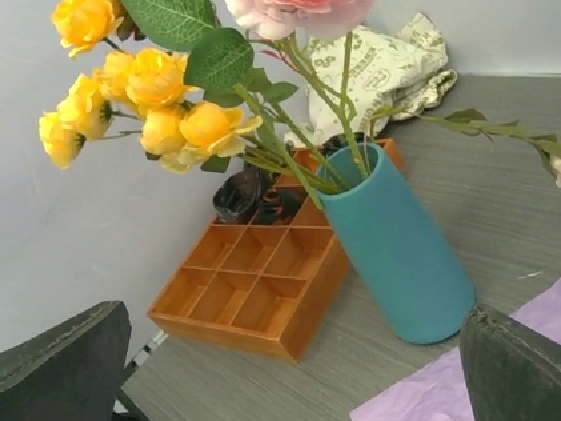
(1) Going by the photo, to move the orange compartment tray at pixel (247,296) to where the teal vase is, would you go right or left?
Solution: Right.
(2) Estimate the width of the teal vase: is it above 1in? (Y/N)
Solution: Y.
